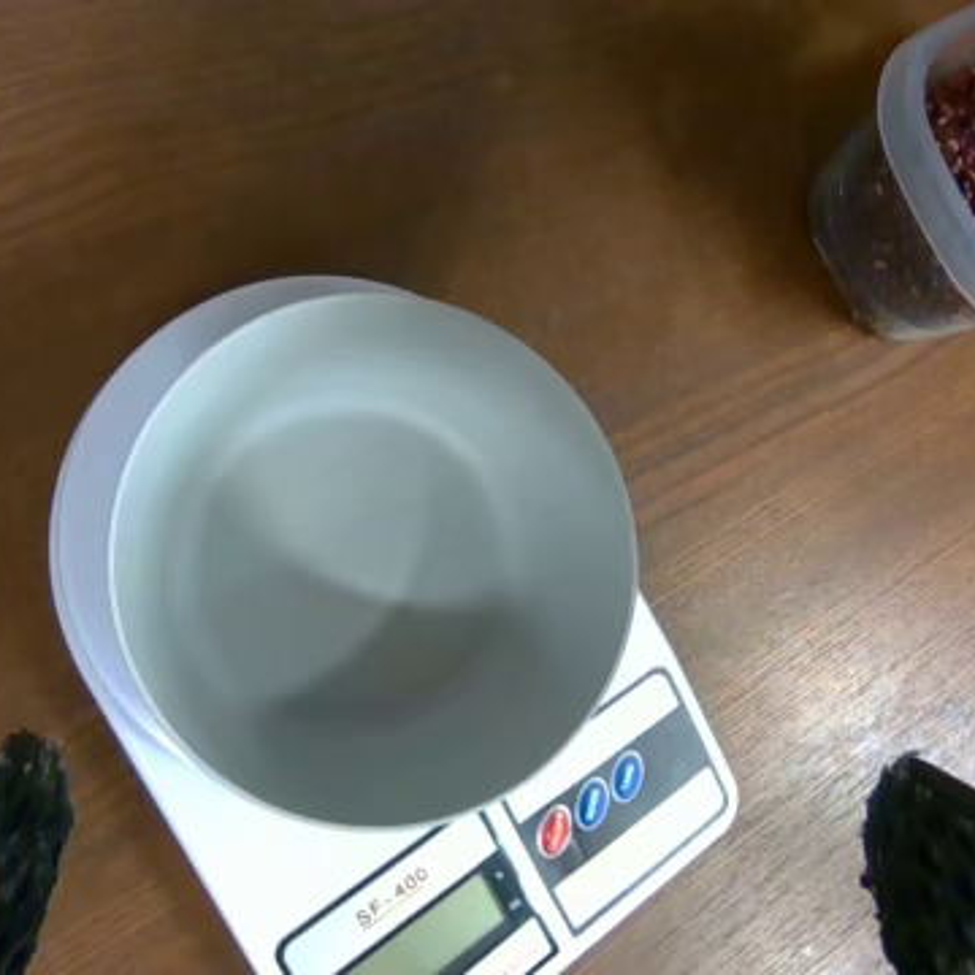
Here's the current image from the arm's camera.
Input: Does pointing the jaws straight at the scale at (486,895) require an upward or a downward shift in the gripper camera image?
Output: Down
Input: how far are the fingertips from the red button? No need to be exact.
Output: 7 inches
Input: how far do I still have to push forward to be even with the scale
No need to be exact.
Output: 4 inches
